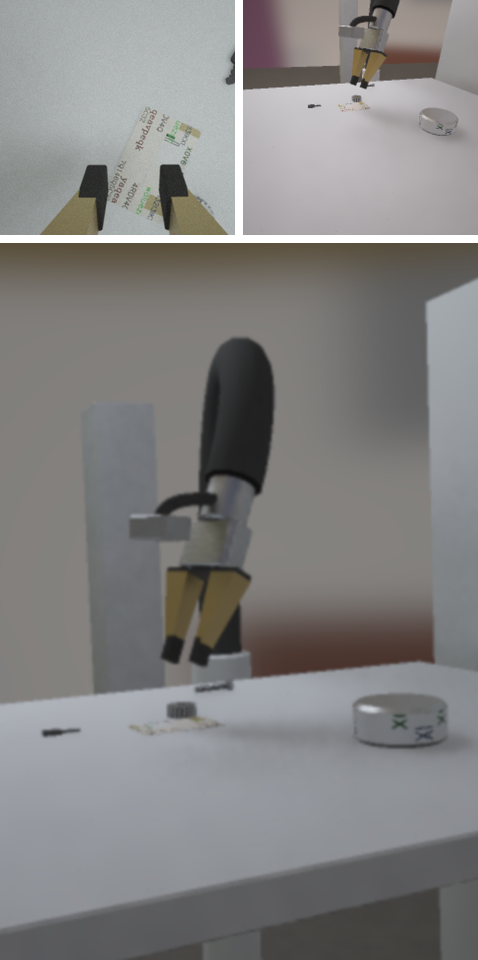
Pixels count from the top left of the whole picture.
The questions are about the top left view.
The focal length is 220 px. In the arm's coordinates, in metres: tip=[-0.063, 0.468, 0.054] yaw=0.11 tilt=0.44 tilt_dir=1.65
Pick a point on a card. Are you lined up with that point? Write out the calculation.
Card: pixel (145, 160)
Where the gripper would land: (132, 160)
Gap right in the picture ~ 0.011 m
Gap up in the picture ~ 0.000 m
Picture right, in the arm's axes = (cos(yaw), sin(yaw)) = (cos(0.11), sin(0.11)) = (0.994, 0.110)
Picture up, in the arm's axes = (-sin(yaw), cos(yaw)) = (-0.110, 0.994)
Move = gap right * picture right + gap up * picture up = 0.011 * (0.994, 0.110) + 0.000 * (-0.110, 0.994) = (0.011, 0.001) m
New position = tip + move = (-0.063, 0.468) + (0.011, 0.001) = (-0.052, 0.469) m
Length of the move = sqrt(0.011**2 + 0.001**2) = 0.011 m
Lined up (within 0.02 m)? 0.011 < 0.02, so yes
